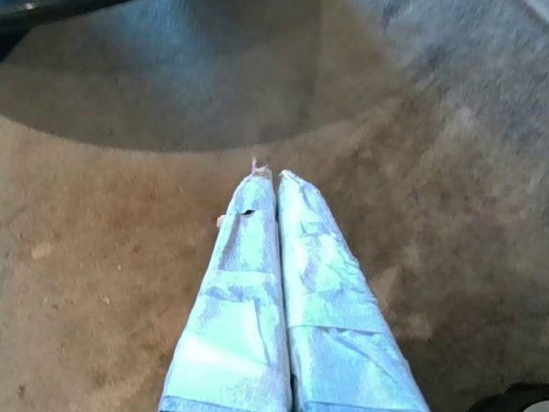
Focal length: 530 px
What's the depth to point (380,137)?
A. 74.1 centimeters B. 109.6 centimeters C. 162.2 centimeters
A
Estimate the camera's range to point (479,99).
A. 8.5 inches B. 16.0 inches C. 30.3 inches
C
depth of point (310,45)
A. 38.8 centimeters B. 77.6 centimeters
B
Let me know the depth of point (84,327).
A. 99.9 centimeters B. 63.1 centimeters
B
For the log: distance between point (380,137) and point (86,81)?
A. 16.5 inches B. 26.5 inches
A
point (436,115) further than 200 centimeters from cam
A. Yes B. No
B
